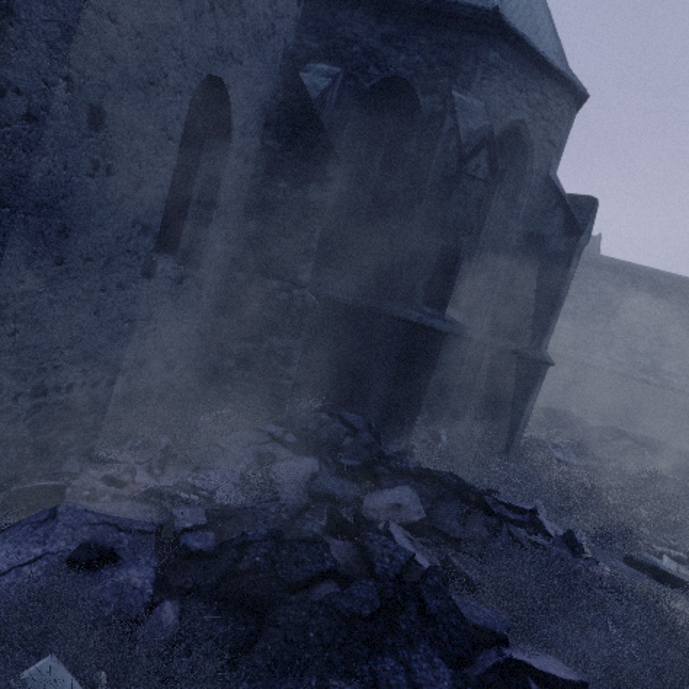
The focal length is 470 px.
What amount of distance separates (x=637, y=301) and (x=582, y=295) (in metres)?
2.93

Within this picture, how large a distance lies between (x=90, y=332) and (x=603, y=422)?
73.9 ft

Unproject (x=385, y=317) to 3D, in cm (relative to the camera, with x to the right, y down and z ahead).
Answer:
(71, -45, 802)

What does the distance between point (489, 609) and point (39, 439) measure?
3844 mm

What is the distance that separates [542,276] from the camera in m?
9.29

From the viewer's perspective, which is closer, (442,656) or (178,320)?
(442,656)

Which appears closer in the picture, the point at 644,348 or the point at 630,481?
the point at 630,481

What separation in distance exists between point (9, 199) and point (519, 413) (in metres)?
8.63

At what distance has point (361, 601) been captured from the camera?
265cm

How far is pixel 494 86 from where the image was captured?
8.34 m

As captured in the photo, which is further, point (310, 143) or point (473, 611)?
point (310, 143)

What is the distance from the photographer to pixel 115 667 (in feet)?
6.74

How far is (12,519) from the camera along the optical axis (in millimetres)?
3227

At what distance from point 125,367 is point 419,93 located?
6931 millimetres

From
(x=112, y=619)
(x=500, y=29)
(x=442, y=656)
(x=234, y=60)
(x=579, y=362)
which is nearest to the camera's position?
(x=112, y=619)

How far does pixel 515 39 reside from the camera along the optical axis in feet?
27.0

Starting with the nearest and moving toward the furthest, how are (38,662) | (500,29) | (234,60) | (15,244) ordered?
(38,662), (15,244), (234,60), (500,29)

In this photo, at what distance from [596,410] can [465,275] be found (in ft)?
50.5

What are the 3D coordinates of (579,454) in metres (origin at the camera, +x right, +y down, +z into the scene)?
(6.62, 3.12, 13.10)

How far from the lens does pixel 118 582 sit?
2604mm

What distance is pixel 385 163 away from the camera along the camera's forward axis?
8.80 m

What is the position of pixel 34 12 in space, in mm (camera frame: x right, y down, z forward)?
(-1859, -1983, 2825)

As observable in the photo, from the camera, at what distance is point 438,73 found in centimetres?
836
